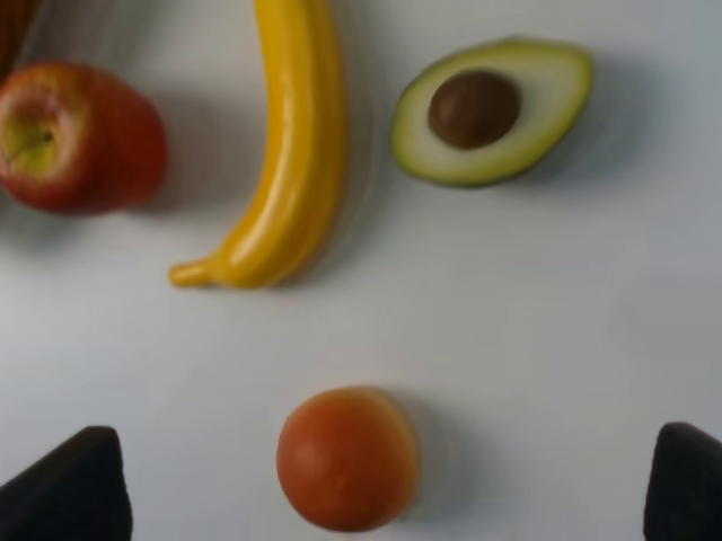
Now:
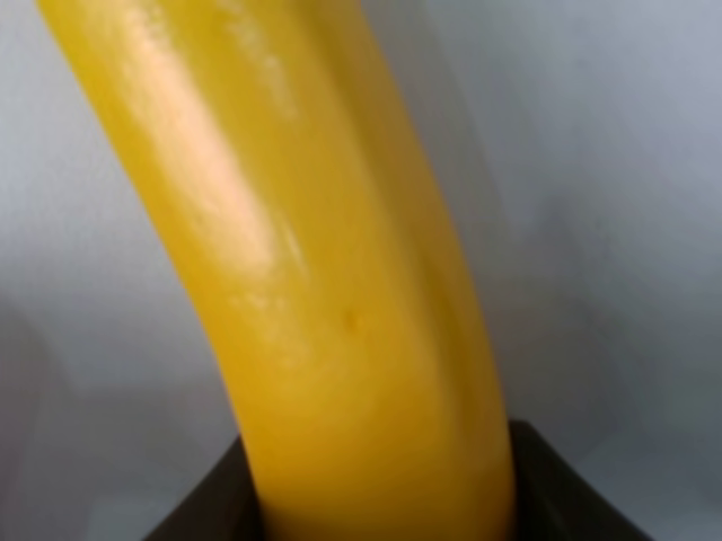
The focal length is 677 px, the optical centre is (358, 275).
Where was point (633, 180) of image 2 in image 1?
[398, 81]
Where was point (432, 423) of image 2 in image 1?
[292, 104]
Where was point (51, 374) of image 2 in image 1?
[212, 118]
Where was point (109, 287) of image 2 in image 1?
[236, 92]
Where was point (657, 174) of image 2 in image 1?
[405, 80]
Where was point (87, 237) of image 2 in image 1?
[234, 75]
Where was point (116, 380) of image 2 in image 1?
[230, 123]
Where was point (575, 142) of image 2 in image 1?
[382, 66]
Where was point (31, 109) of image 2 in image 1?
[229, 34]
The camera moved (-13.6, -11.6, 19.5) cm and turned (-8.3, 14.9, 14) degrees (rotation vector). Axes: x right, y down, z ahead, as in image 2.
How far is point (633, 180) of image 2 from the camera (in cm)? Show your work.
Same point in image 1: (398, 81)
Lens distortion: small
With the camera's turn undone = (398, 81) rotated by (8.3, -14.9, -14) degrees = (153, -19)
Disparity in x = 153 − 633 = -480 px
Pixels from centre = 153 − 358 = -205 px
Depth = (focal length × move right − pixels from centre × move ahead) / disparity = (677 × (-13.6) − (-205) × 19.5) / (-480) = (-9207.2 − (-3997.5)) / (-480) = -5209.7 / (-480) = 10.9 cm
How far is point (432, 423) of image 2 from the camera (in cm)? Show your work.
Same point in image 1: (292, 104)
Lens distortion: small
With the camera's turn undone = (292, 104) rotated by (8.3, -14.9, -14) degrees = (40, 26)
Disparity in y = 26 − 423 = -397 px
Pixels from centre = 26 − 275 = -249 px
Depth = (focal length × move down − pixels from centre × move ahead) / disparity = (677 × (-11.6) − (-249) × 19.5) / (-397) = (-7853.2 − (-4855.5)) / (-397) = -2997.7 / (-397) = 7.6 cm
